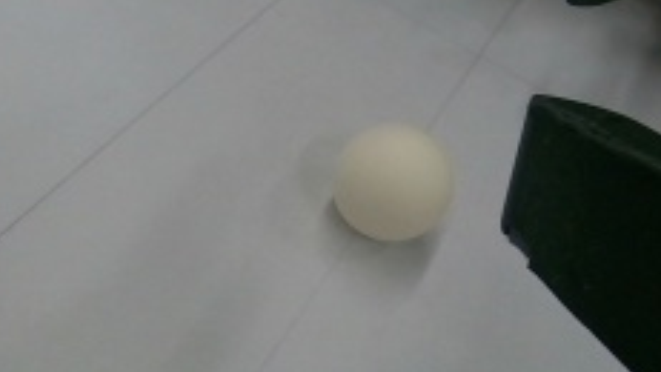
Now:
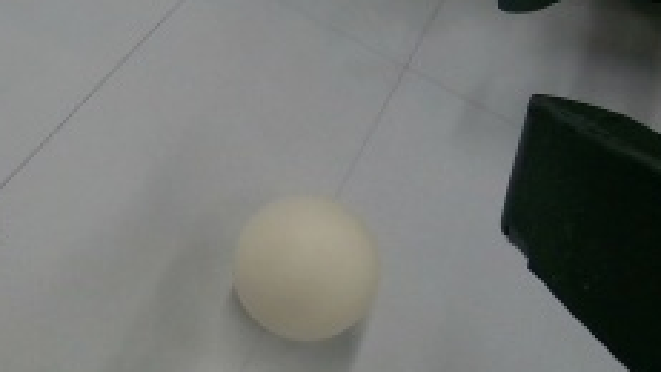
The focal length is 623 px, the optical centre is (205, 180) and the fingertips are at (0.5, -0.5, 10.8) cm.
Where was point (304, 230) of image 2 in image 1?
[395, 152]
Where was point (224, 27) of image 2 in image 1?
[323, 12]
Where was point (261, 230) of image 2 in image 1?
[359, 149]
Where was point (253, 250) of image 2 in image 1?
[351, 165]
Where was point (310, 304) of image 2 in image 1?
[395, 212]
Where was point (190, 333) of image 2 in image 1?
[289, 238]
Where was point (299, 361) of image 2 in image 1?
[382, 262]
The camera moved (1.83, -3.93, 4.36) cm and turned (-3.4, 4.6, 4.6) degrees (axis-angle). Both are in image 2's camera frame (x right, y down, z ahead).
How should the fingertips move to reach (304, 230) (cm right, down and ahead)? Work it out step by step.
In image 1: (395, 152)
Lens distortion: small
Without the rotation = (395, 152) rotated by (3.4, -4.6, -4.6) degrees = (338, 103)
Disparity in y = 103 - 230 = -127 px
Pixels from centre = 103 - 180 = -77 px
Depth = (focal length · move down - pixels from centre · move ahead) / disparity = (623 · (-3.93) - (-77) · 4.36) / (-127) = (-2448.39 - (-335.72)) / (-127) = -2112.67 / (-127) = 16.6 cm
Right of the camera = (x - centre x) · depth / focal length = (304 - 205) · 16.6 / 623 = 2.6 cm
Down from the camera = (y - centre y) · depth / focal length = (230 - 180) · 16.6 / 623 = 1.3 cm
From the fingertips = (right, down, depth) - fingertips = (2.6, 1.3, 16.6) - (0.5, -0.5, 10.8) = (2.1, 1.8, 5.8) cm
Between the fingers? no
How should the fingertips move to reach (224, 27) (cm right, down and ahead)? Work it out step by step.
In image 1: (323, 12)
Lens distortion: small
Without the rotation = (323, 12) rotated by (3.4, -4.6, -4.6) degrees = (258, -33)
Disparity in y = -33 - 27 = -60 px
Pixels from centre = -33 - 180 = -213 px
Depth = (focal length · move down - pixels from centre · move ahead) / disparity = (623 · (-3.93) - (-213) · 4.36) / (-60) = (-2448.39 - (-928.68)) / (-60) = -1519.71 / (-60) = 25.3 cm
Right of the camera = (x - centre x) · depth / focal length = (224 - 205) · 25.3 / 623 = 0.8 cm
Down from the camera = (y - centre y) · depth / focal length = (27 - 180) · 25.3 / 623 = -6.2 cm
From the fingertips = (right, down, depth) - fingertips = (0.8, -6.2, 25.3) - (0.5, -0.5, 10.8) = (0.3, -5.7, 14.5) cm
Between the fingers? no
